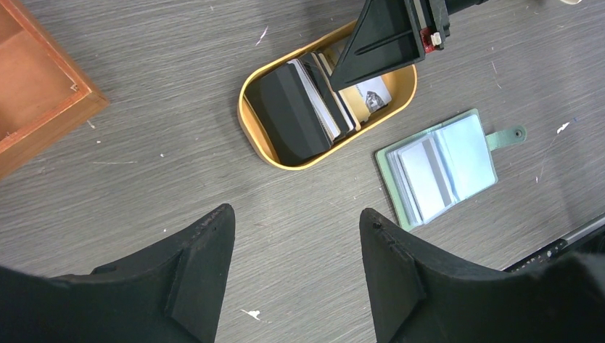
Prompt: Is the gap between the camera and the point at <362, 170> smaller than 26 cm? Return a boolean.
Response: False

Prompt: distance camera the point at <227, 34>
Response: 32 cm

Prompt: Depth to the point at <106, 128>, please.
Response: 29 cm

Prompt: the depth at the point at <571, 139>?
Response: 46 cm

